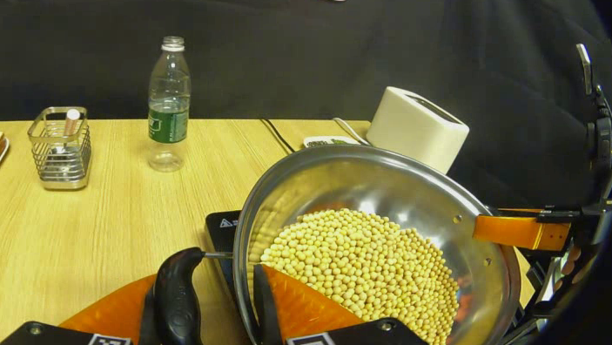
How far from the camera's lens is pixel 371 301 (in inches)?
8.60

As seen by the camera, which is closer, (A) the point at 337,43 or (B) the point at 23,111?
(B) the point at 23,111

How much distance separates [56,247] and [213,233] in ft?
0.649

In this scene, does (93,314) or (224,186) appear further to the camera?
(224,186)

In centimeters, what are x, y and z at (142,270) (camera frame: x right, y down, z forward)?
(-17.2, 13.4, 25.9)

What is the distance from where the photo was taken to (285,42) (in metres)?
0.638

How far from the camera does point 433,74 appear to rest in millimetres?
1003

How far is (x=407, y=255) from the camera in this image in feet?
0.906

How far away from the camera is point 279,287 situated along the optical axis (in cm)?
13.0

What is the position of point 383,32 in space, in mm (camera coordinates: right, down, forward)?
(282, -466, 757)

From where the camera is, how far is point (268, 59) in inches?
25.64

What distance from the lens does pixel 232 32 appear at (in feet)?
1.834

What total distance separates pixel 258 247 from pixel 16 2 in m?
0.720

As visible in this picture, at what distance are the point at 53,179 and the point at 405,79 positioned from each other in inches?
41.86

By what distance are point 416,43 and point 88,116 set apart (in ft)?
3.518

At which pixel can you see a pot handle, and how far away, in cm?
(179, 311), 9.9 cm

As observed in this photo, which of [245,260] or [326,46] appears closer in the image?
[245,260]

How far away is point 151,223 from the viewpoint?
0.318 m
